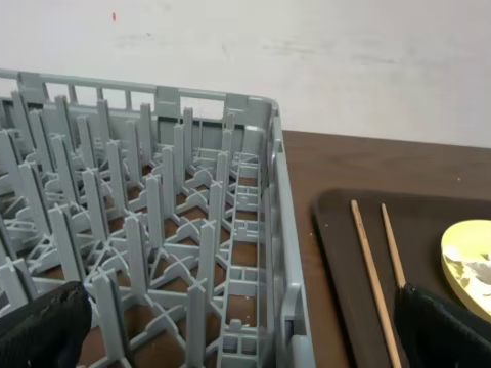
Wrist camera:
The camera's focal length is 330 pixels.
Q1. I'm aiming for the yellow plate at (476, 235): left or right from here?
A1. Right.

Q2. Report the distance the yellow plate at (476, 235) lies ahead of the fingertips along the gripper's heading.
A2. 24 centimeters.

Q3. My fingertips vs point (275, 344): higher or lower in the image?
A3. Higher.

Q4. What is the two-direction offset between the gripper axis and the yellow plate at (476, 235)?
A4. 27 centimeters right, 15 centimeters down.

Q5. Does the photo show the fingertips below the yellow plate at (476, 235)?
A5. Yes.

